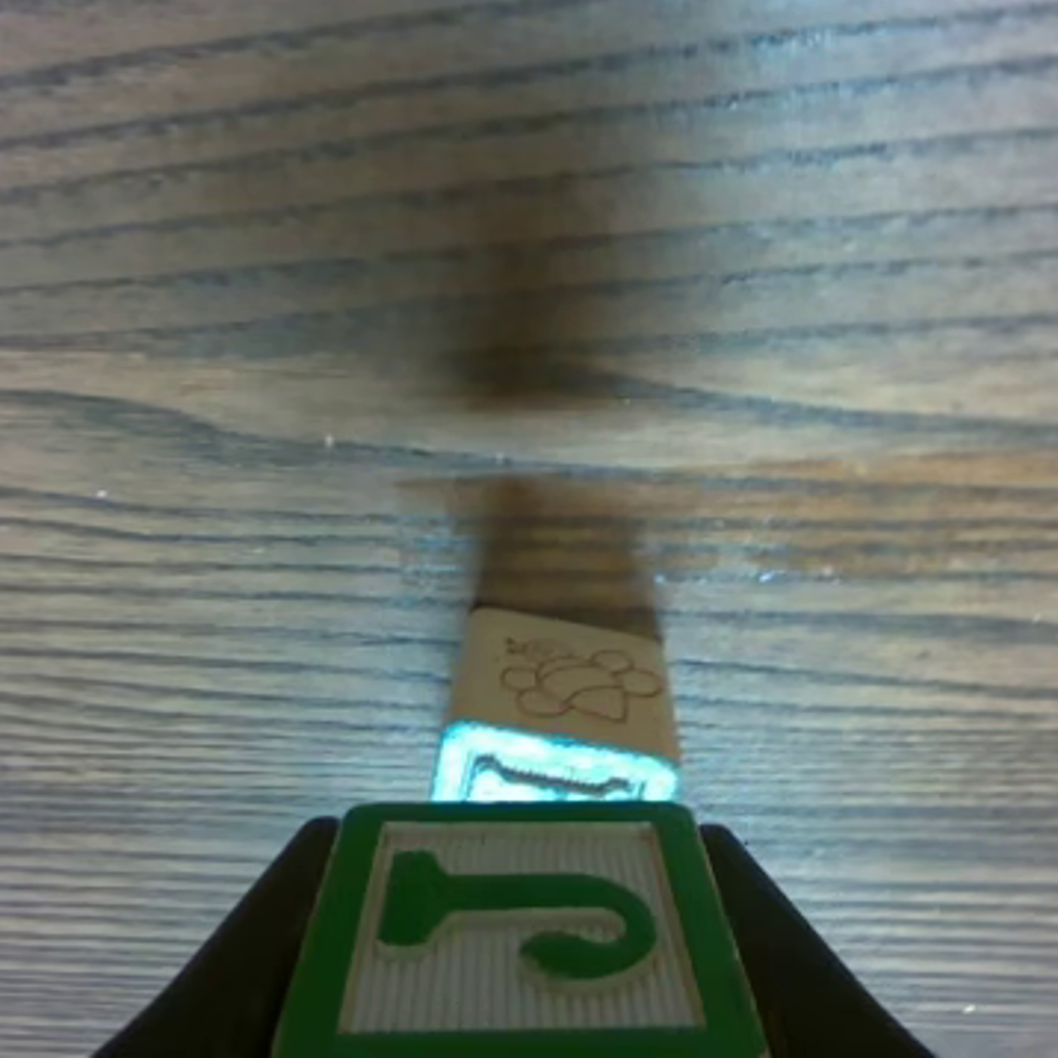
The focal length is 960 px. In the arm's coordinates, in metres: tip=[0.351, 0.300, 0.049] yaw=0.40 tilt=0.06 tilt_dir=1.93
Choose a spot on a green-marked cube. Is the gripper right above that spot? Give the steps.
Green-marked cube: pixel (518, 917)
Going straight down, the gripper lands at: (547, 694)
Offset right in the picture ~ -0.002 m
Offset up in the picture ~ 0.013 m (measured parallel to the ground, though from here the point appears below the landing spot)
Picture right, in the arm's axes = (cos(yaw), sin(yaw)) = (cos(0.40), sin(0.40)) = (0.921, 0.389)
Picture up, in the arm's axes = (-sin(yaw), cos(yaw)) = (-0.389, 0.921)
Move = offset right * picture right + offset up * picture up = -0.002 * (0.921, 0.389) + 0.013 * (-0.389, 0.921) = (-0.007, 0.011) m
Goal = tip + move = (0.351, 0.300) + (-0.007, 0.011) = (0.344, 0.311) m
Length of the move = sqrt((-0.007)**2 + 0.011**2) = 0.013 m
Lined up (within 0.02 m)? 0.013 < 0.02, so yes
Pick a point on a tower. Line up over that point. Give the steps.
Tower: pixel (557, 698)
Going straight down, the gripper lands at: (547, 694)
Offset right in the picture ~ 0.001 m
Offset up in the picture ~ -0.002 m
Picture right, in the arm's axes = (cos(yaw), sin(yaw)) = (cos(0.40), sin(0.40)) = (0.921, 0.389)
Picture up, in the arm's axes = (-sin(yaw), cos(yaw)) = (-0.389, 0.921)
Move = offset right * picture right + offset up * picture up = 0.001 * (0.921, 0.389) + (-0.002) * (-0.389, 0.921) = (0.002, -0.001) m
Goal = tip + move = (0.351, 0.300) + (0.002, -0.001) = (0.353, 0.299) m
Length of the move = sqrt(0.002**2 + (-0.001)**2) = 0.002 m
Lined up before the move (within 0.02 m)? 0.002 < 0.02, so yes
